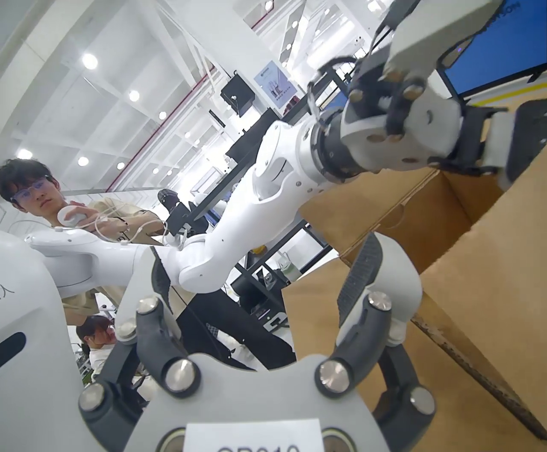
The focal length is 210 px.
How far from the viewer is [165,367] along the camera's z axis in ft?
0.201

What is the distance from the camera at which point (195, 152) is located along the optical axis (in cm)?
541.9

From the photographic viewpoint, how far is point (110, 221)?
2.671 ft

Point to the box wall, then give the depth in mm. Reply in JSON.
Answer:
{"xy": [478, 299], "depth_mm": 159}

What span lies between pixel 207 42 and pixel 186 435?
172.64 inches

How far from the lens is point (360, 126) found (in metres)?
0.145

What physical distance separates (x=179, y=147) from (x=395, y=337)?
6.146 m

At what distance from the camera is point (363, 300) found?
2.88 inches

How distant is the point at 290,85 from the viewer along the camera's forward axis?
3.328 meters

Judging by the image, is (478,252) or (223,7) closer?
(478,252)

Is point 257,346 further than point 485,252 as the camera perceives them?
Yes

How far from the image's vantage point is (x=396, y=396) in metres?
0.068

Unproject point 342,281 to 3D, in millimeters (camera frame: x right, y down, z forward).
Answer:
(114, 79, 304)

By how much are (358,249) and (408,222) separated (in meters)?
0.107

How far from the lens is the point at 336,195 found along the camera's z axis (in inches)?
15.42

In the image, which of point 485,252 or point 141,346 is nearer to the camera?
point 141,346

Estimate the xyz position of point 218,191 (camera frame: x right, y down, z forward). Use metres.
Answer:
(-0.182, -0.136, 0.784)

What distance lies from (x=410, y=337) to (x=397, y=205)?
25.2cm
